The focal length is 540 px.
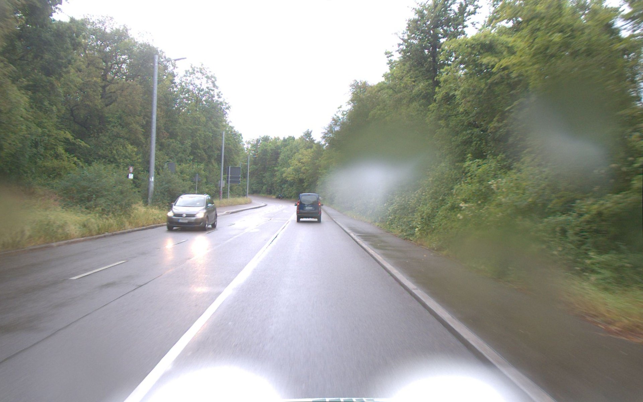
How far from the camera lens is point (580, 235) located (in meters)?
9.19

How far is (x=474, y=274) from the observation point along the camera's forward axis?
34.3ft

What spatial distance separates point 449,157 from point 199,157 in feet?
179

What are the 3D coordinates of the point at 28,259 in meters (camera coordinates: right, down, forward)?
(-6.83, 1.34, 12.41)

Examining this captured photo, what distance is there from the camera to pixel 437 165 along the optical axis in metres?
20.7

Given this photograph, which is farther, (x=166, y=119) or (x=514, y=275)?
(x=166, y=119)

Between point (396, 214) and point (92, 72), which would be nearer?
point (396, 214)

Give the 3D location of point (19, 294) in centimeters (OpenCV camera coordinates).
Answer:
(-468, 141, 823)

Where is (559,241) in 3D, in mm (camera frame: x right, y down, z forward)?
(3698, 653, 8589)

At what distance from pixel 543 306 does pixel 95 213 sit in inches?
689

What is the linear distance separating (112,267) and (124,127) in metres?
39.6

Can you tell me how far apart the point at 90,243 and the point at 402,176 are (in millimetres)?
14200

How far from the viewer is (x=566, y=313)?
22.9 ft

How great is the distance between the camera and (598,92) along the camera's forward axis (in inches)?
376

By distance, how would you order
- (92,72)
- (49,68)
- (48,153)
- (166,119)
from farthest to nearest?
1. (166,119)
2. (92,72)
3. (48,153)
4. (49,68)

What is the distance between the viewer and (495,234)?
11.8 metres

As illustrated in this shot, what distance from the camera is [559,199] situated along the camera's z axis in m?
9.71

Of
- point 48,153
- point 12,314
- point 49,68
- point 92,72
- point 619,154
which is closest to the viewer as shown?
point 12,314

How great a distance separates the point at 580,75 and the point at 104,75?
52.0 metres

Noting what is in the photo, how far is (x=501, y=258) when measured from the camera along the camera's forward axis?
406 inches

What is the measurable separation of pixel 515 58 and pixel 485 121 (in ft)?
14.3

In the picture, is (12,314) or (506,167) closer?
(12,314)

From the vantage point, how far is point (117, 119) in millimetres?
47611
